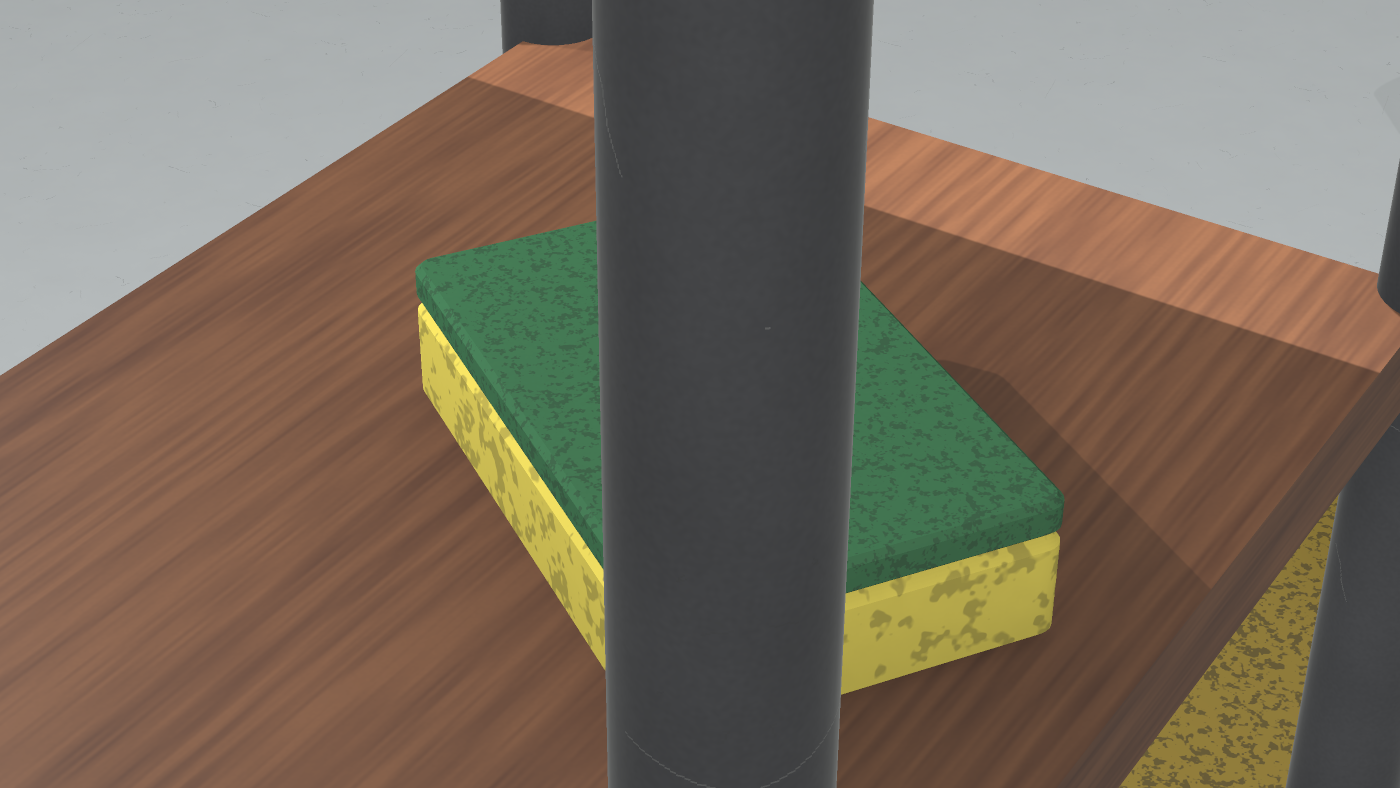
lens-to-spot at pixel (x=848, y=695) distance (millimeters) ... 351
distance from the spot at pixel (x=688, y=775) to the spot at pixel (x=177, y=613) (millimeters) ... 154
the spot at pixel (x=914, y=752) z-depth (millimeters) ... 342
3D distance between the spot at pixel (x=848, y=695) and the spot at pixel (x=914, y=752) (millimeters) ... 14
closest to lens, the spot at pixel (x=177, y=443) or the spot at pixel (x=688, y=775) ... spot at pixel (x=688, y=775)
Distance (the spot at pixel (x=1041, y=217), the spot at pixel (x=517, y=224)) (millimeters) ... 92
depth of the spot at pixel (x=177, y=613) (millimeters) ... 365
